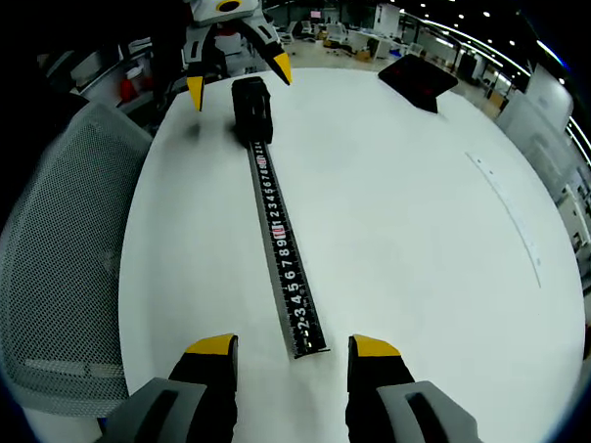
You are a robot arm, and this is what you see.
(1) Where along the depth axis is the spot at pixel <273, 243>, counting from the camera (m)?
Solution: 0.177 m.
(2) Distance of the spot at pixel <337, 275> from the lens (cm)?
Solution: 16.5 cm.
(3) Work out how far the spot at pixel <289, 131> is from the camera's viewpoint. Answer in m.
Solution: 0.268 m.
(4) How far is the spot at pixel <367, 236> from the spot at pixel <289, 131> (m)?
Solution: 0.178 m.
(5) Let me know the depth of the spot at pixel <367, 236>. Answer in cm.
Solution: 18.4 cm.
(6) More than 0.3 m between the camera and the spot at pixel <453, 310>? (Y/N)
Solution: N.
